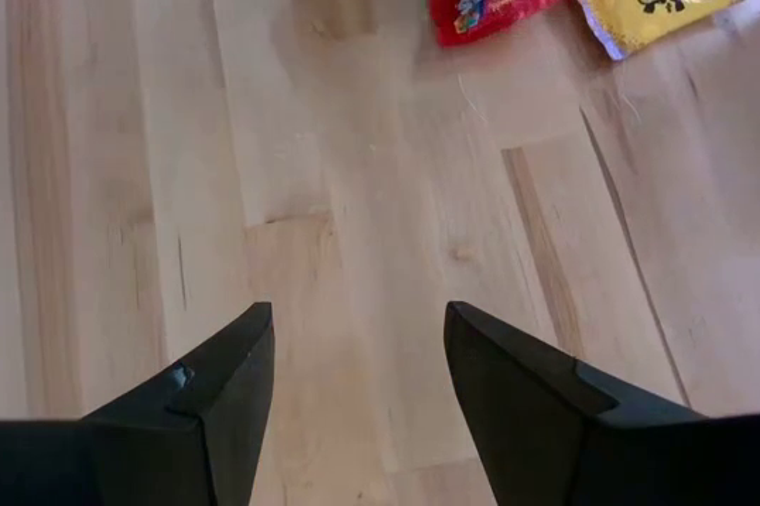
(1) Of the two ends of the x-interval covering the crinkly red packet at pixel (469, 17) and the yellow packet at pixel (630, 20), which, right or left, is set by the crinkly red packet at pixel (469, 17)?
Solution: left
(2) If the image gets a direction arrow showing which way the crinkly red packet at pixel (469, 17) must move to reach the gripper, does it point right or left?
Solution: left
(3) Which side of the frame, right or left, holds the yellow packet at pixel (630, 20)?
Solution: right
